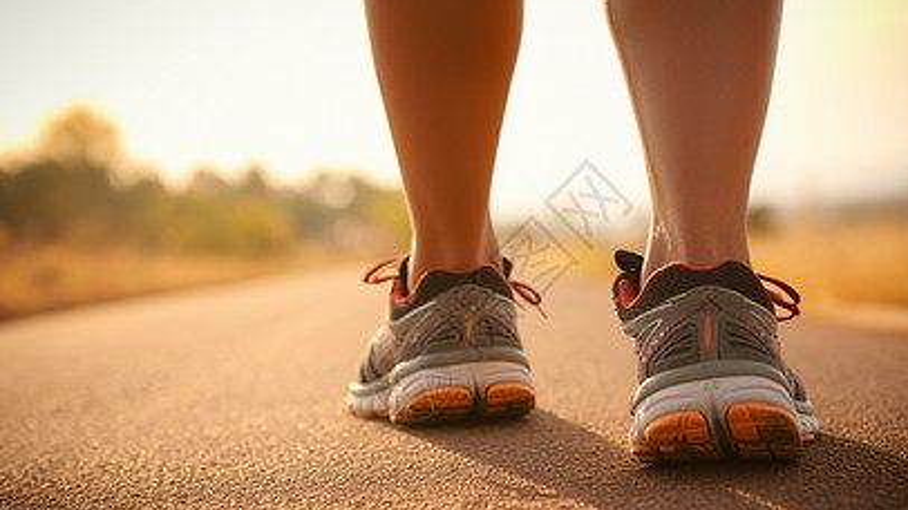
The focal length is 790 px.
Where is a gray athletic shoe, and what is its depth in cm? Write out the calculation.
Pixel: (710, 365)
Endpoints: (636, 253), (761, 457)
Size in pixels = sqrt((761 - 636)^2 + (457 - 253)^2) = 239 px
Actual size ≈ 11.5 cm
Depth = focal length * actual size / size in pixels = 790 * 11.5 / 239 = 38.0 cm
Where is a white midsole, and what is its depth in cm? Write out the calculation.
Pixel: (439, 381)
Endpoints: (347, 401), (526, 367)
Size in pixels = sqrt((526 - 347)^2 + (401 - 367)^2) = 182 px
Actual size ≈ 11.2 cm
Depth = focal length * actual size / size in pixels = 790 * 11.2 / 182 = 48.6 cm
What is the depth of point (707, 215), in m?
0.41
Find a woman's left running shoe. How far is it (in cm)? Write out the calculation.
Pixel: (446, 347)
Endpoints: (347, 401), (540, 298)
Size in pixels = sqrt((540 - 347)^2 + (401 - 298)^2) = 219 px
Actual size ≈ 13.8 cm
Depth = focal length * actual size / size in pixels = 790 * 13.8 / 219 = 49.8 cm
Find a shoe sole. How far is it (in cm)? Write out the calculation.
Pixel: (721, 421)
Endpoints: (634, 426), (815, 419)
Size in pixels = sqrt((815 - 634)^2 + (426 - 419)^2) = 181 px
Actual size ≈ 8.4 cm
Depth = focal length * actual size / size in pixels = 790 * 8.4 / 181 = 36.7 cm
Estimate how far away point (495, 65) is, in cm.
53.6
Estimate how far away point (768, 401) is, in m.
0.36
